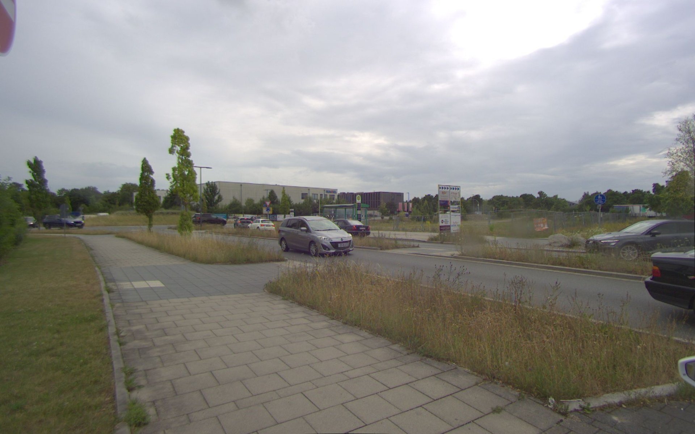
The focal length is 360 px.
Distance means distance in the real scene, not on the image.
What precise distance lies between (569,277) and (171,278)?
9.65 meters

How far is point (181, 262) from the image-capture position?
37.5 ft

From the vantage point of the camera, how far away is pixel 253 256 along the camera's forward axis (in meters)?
12.8

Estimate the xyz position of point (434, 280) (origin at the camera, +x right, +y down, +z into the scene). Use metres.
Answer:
(1.77, 1.23, 7.46)

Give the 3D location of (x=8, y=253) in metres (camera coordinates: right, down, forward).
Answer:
(-12.61, 1.19, 13.15)

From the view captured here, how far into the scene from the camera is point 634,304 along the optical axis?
6.31 metres

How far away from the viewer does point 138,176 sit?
2724cm

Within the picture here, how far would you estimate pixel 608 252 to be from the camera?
30.8ft

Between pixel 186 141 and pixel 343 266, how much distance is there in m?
14.0

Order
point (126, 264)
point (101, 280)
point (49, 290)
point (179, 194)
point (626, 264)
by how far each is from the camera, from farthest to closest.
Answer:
1. point (179, 194)
2. point (126, 264)
3. point (101, 280)
4. point (49, 290)
5. point (626, 264)

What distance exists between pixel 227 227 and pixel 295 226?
2051 centimetres

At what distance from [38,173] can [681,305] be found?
49.6 m

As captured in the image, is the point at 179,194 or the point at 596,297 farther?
the point at 179,194

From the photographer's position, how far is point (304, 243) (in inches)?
597

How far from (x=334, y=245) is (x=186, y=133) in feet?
34.5

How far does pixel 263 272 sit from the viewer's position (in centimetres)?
1000

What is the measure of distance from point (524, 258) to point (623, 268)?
550cm

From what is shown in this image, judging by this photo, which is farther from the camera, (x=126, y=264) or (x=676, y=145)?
(x=676, y=145)

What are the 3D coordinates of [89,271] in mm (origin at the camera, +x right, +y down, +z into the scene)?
(-6503, 1248, 8896)

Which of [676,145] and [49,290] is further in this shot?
[676,145]

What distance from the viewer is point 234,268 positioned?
34.9 feet

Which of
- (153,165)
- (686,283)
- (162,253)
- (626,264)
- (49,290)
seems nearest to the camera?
(686,283)

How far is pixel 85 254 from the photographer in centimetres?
1270
